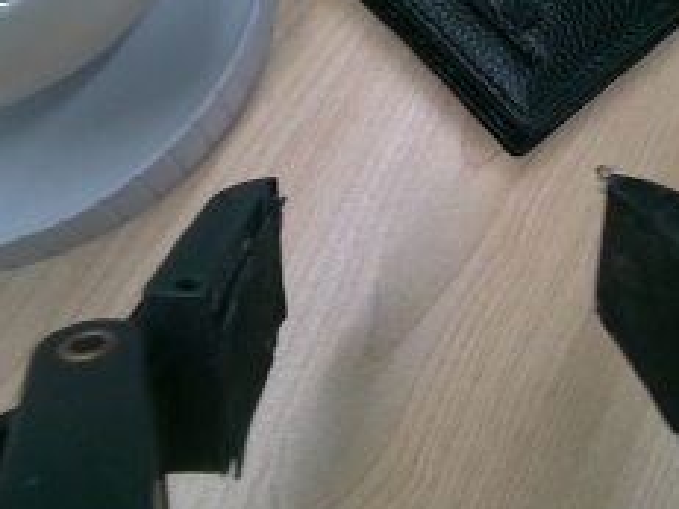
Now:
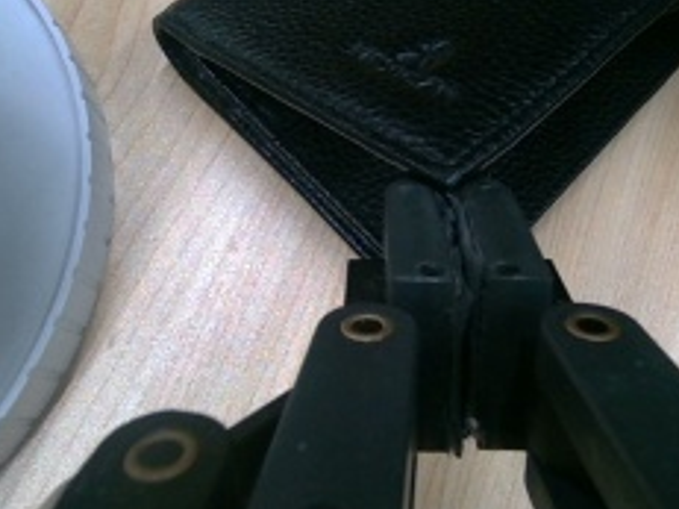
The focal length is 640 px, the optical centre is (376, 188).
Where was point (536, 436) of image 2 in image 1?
on the gripper
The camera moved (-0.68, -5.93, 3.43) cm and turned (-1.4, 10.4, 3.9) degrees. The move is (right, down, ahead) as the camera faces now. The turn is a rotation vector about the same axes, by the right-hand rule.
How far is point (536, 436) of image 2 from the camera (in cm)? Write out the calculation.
In image 1: it moves with the camera, so can't triangulate
Estimated depth ≈ 7.7 cm
